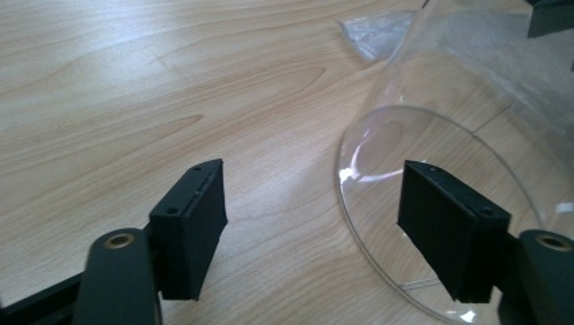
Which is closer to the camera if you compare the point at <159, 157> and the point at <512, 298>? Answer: The point at <512, 298>.
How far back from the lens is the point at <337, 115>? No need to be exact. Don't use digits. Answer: Nineteen centimetres.
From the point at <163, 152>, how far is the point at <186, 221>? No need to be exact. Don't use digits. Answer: Nine centimetres.
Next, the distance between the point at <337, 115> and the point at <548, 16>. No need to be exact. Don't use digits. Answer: Seventeen centimetres.
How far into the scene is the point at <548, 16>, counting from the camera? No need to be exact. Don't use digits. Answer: Twenty-one centimetres.
